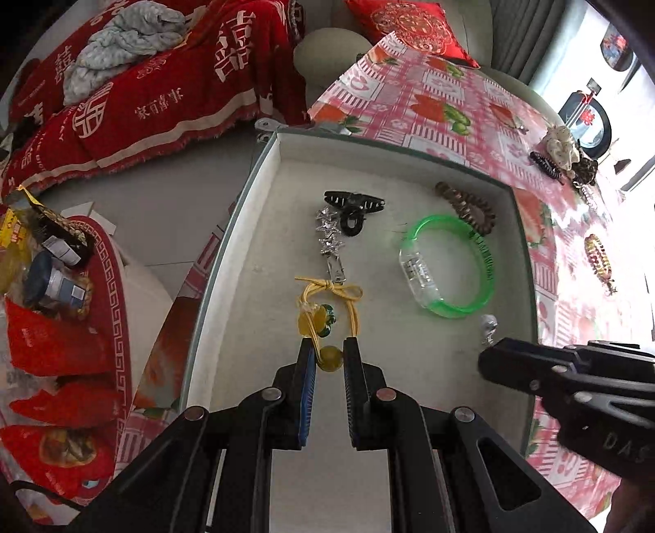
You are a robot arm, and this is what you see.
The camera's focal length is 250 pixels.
3D distance between the point at <513, 386> and the point at <354, 279>: 4.6 inches
far object the point at <364, 117> vs the point at <513, 386>: The point at <364, 117>
the point at <302, 87> or the point at <515, 332> farther away: The point at <302, 87>
the point at <465, 171> depth: 7.0 inches
distance camera to the point at <354, 279>: 6.5 inches
depth of the point at <204, 293>: 4.9 inches
